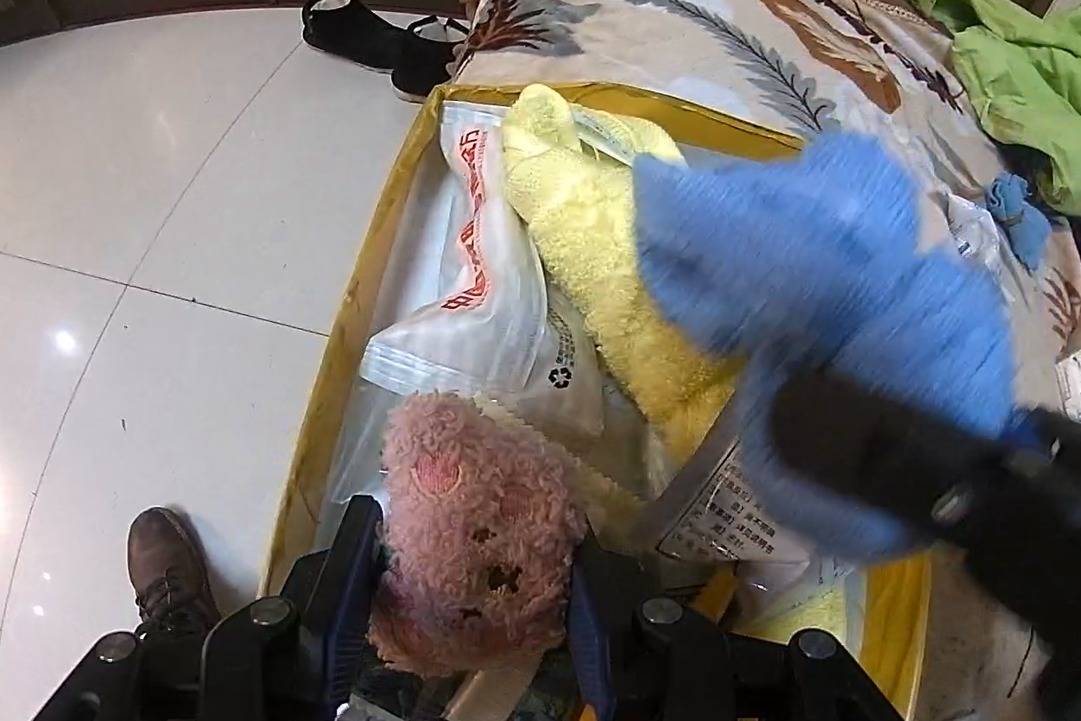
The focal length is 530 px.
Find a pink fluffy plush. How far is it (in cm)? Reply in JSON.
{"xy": [483, 527], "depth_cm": 9.4}
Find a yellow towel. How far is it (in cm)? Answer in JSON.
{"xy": [574, 199], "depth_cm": 13.8}
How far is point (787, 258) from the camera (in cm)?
7.1
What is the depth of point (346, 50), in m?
0.826
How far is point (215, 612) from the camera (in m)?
0.476
